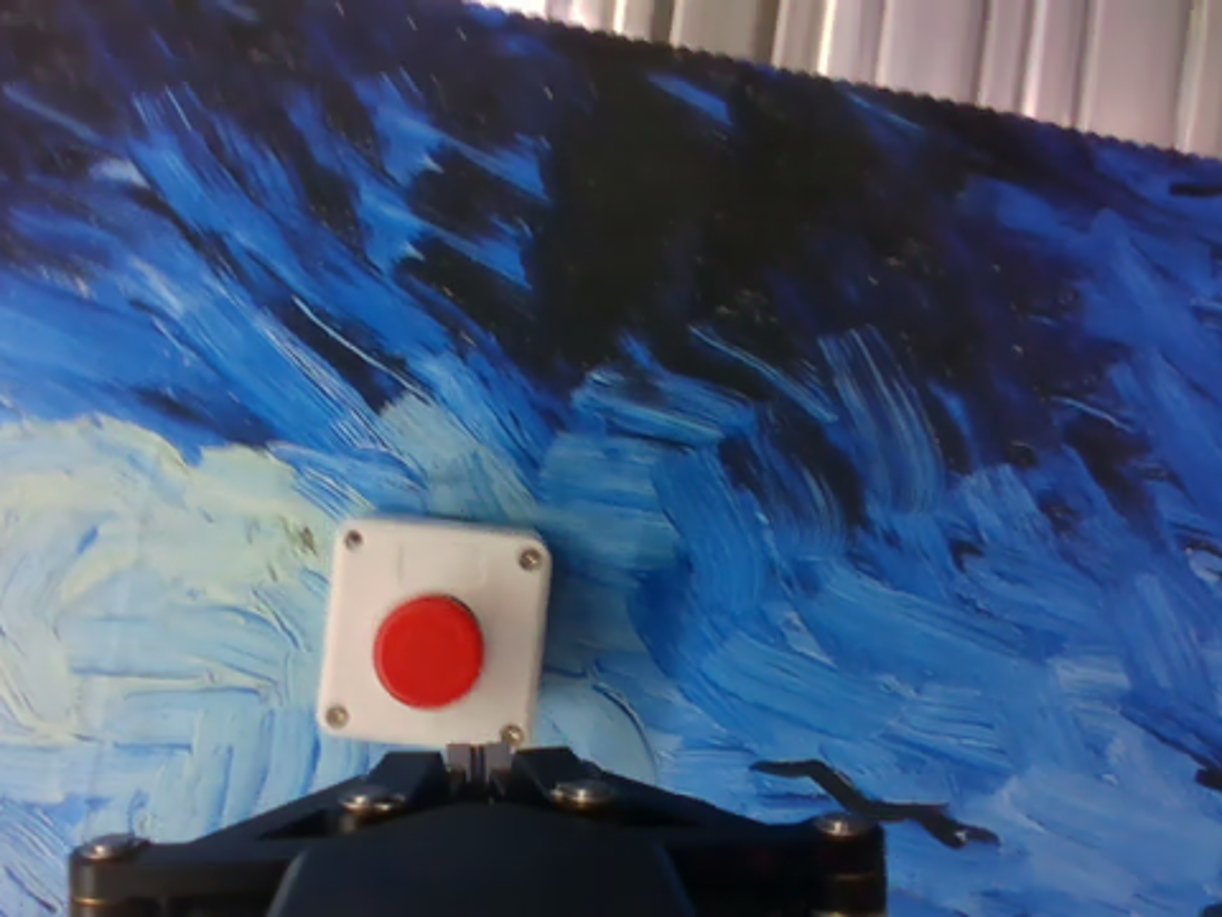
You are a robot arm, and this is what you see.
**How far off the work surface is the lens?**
approximately 43.5 centimeters

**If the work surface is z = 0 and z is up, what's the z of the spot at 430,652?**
approximately 9.2 centimeters

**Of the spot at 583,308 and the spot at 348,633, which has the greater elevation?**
the spot at 348,633

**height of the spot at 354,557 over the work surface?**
approximately 6.5 centimeters

